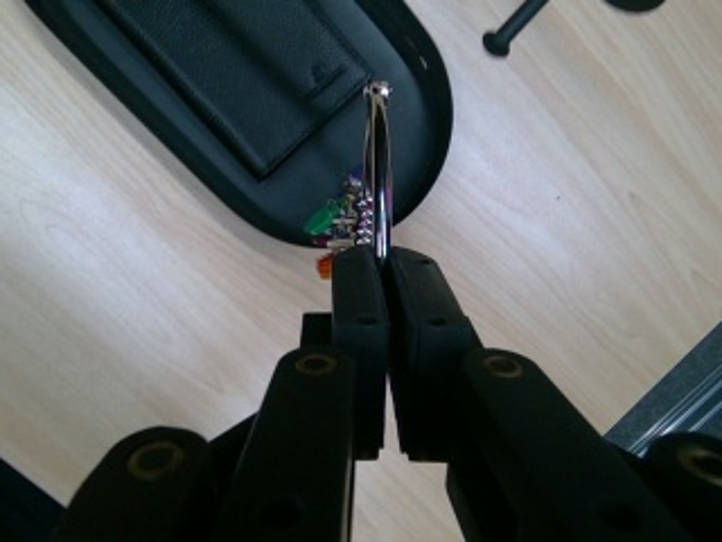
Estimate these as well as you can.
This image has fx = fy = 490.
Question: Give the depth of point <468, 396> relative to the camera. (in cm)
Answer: approx. 7.0 centimeters

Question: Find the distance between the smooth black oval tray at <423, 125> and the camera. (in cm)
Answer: approx. 31.5 centimeters

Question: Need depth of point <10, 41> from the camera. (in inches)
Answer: approx. 11.0 inches

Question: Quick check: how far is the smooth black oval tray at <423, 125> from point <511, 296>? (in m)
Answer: approx. 0.132 meters

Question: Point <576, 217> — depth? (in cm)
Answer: approx. 34.5 centimeters

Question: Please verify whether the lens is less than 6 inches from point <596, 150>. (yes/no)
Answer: no

